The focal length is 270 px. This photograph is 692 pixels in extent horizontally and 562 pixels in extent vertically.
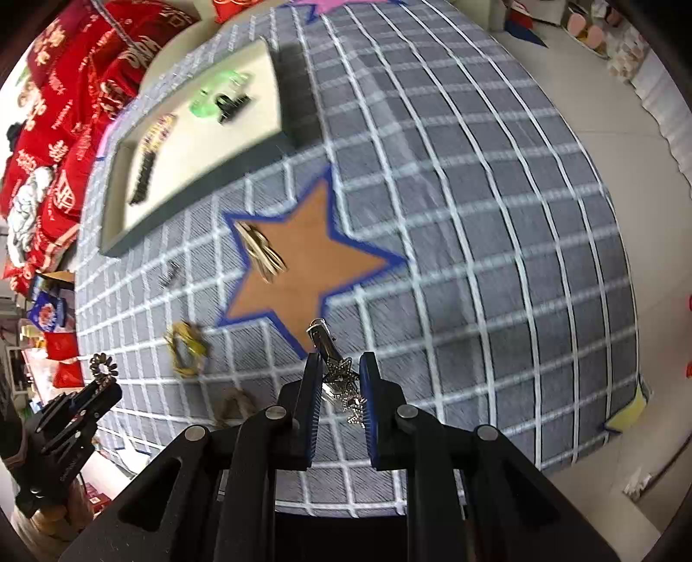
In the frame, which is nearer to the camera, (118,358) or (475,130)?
(475,130)

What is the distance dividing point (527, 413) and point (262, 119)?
36.3 centimetres

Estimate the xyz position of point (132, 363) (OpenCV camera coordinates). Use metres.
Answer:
(-0.270, 0.089, 0.261)

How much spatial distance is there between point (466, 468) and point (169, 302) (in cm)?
28.6

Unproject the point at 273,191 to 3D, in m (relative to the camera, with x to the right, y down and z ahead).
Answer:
(-0.058, -0.091, 0.216)

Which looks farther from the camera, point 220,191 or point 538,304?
point 220,191

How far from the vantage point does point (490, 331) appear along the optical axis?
0.543ft

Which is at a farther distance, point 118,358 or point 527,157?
point 118,358

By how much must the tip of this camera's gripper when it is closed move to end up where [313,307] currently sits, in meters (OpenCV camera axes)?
(-0.020, -0.028, 0.071)

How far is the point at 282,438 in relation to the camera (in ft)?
0.22

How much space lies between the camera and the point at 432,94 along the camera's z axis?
0.18m

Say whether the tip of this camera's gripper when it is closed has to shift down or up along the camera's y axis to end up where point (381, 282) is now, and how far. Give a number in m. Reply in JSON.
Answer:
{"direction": "up", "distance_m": 0.045}

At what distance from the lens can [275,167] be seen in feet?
0.71

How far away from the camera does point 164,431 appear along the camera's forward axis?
241mm

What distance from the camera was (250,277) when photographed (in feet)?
0.71

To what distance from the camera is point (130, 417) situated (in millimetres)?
261

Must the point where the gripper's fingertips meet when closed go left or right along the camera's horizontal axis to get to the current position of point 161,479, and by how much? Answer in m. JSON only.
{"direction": "left", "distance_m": 0.047}

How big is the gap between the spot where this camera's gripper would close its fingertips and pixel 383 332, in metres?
0.07

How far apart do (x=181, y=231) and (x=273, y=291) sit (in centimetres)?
13.7

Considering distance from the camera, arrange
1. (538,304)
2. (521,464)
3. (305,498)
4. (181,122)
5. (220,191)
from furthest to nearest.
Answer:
(181,122) > (220,191) > (305,498) > (538,304) > (521,464)

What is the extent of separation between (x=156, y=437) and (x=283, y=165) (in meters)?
0.35

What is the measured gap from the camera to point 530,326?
0.16 m

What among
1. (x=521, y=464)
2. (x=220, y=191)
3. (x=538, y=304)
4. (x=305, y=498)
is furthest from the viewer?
(x=220, y=191)

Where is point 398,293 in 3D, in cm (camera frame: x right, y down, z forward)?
(4.2, -0.1, 18.4)

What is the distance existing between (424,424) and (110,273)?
16.91 inches

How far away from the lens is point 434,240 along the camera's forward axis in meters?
0.18

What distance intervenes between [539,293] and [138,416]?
462mm
